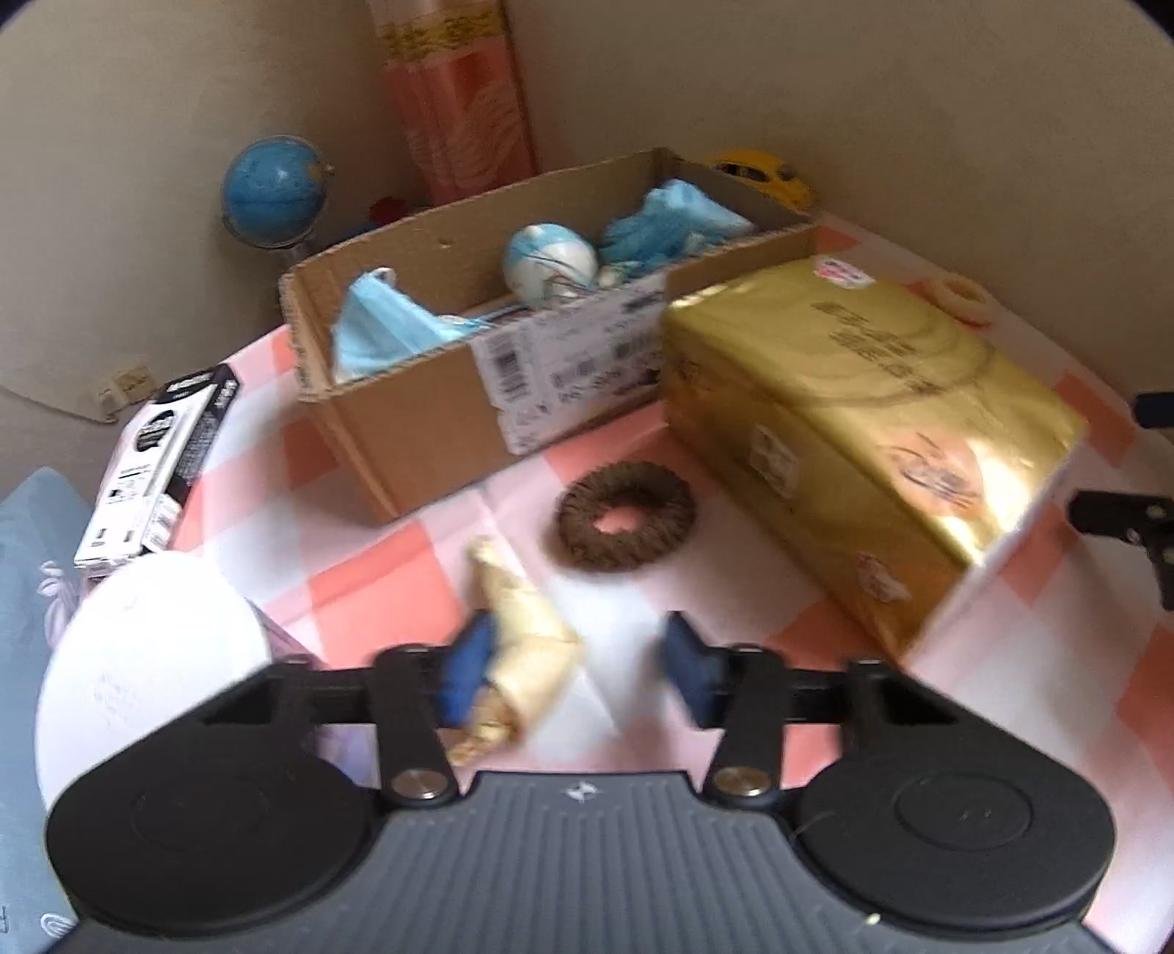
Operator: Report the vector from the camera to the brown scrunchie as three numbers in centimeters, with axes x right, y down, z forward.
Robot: [2.3, -0.3, 19.6]
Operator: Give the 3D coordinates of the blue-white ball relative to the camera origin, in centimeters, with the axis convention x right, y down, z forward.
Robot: [-1.6, -10.9, 24.9]
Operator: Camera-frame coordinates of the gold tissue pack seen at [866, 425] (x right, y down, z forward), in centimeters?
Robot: [7.6, -1.8, 13.2]
